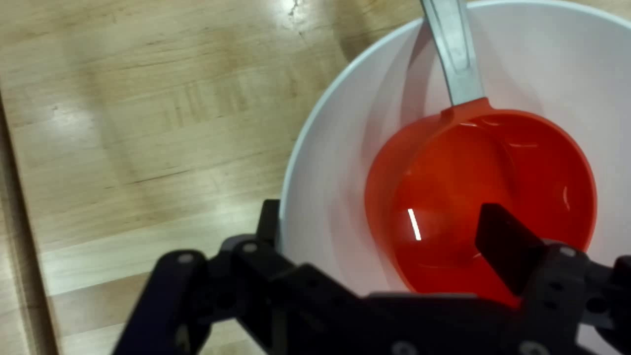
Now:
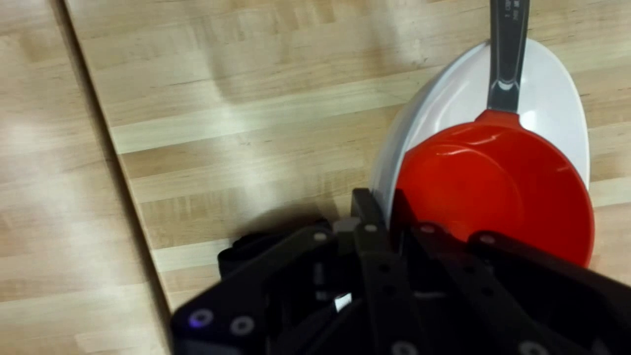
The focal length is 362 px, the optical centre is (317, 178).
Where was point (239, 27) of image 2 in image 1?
[240, 93]
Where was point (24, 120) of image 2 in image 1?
out of view
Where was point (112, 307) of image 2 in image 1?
out of view
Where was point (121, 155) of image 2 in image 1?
[53, 296]
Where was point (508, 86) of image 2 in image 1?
moved
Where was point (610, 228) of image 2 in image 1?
out of view
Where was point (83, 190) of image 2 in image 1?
out of view
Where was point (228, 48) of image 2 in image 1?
[223, 124]
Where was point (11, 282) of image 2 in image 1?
out of view
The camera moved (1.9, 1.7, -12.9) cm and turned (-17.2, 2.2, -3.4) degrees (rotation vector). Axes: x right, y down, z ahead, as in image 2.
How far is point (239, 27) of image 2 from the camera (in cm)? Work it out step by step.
Match in image 1: (240, 93)
Lens distortion: small
Corrected for the turn = (240, 93) rotated by (17.2, -2.2, 3.4) degrees = (224, -42)
Shift in y = -42 − 27 = -69 px
Pixels from centre = -42 − 178 = -220 px
Depth = (focal length × move down − pixels from centre × move ahead) / shift = (362 × 1.7 − (-220) × (-12.9)) / (-69) = (615.4 − 2838) / (-69) = -2222.6 / (-69) = 32.2 cm
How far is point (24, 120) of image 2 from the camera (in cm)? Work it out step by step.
Match in image 1: out of view, so can't triangulate
Estimated depth ≈ 34.5 cm
